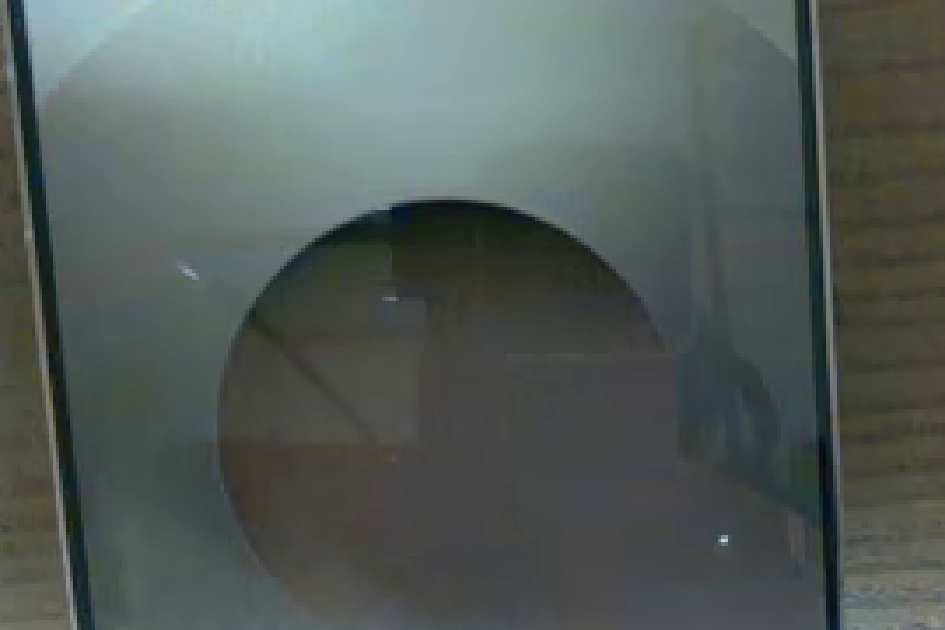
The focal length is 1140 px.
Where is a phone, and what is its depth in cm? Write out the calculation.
Location: (421, 127)
Endpoints: (56, 474), (836, 437)
Apparent span = sqrt((836 - 56)**2 + (474 - 437)**2) = 781 px
Physical span ~ 7.8 cm
Depth = focal length * physical span / apparent span = 1140 * 7.8 / 781 = 11.4 cm
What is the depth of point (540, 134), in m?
0.112
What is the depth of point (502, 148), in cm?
11.1
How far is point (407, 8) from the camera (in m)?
0.109
